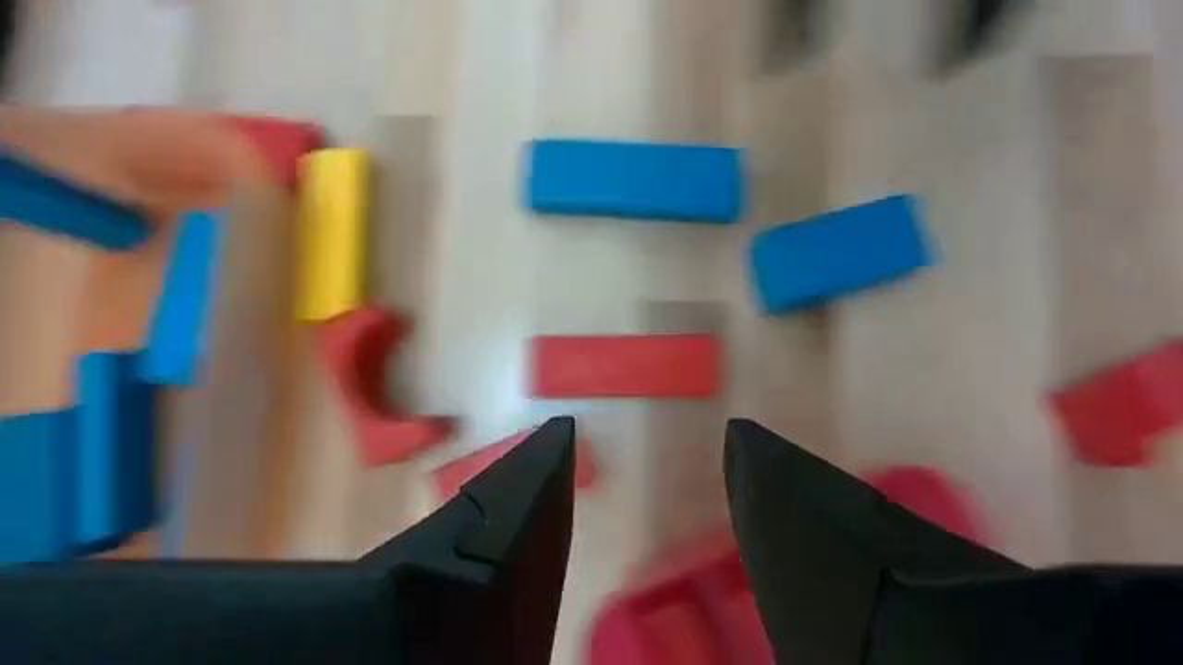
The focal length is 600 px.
How wide does the yellow block located at (335,169) measure? (Unit: m)

The yellow block located at (335,169): about 0.026 meters.

Do you know how wide the blue block located at (614,178) is? (Unit: m)

Best guess: 0.031 meters.

Could you estimate how far the blue block located at (614,178) is from the camera? (Unit: m)

Close to 0.247 meters.

I'd like to know the width of the red block located at (631,366). (Unit: m)

I'd estimate 0.023 meters.

